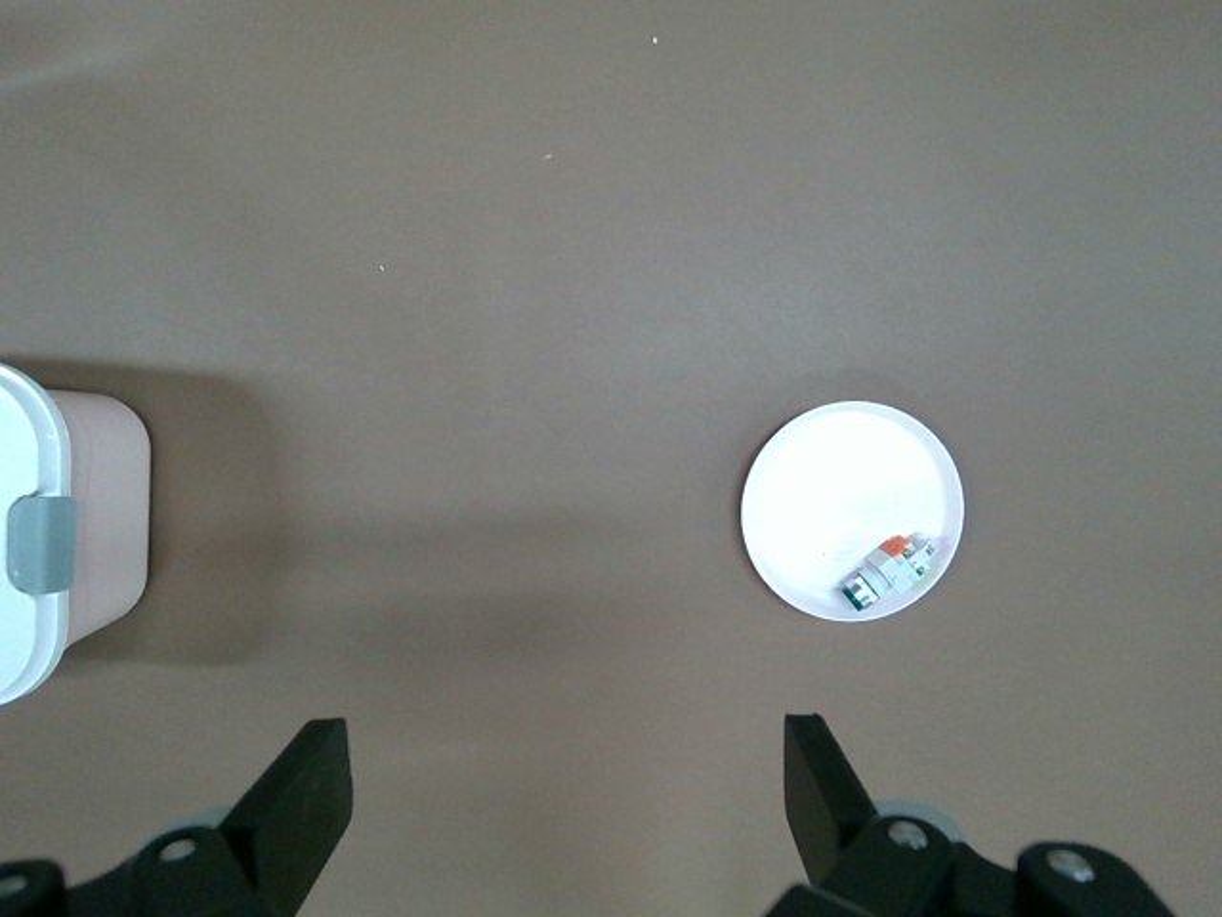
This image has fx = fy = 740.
The width of the plate located at (854, 476) is 18.6 cm.
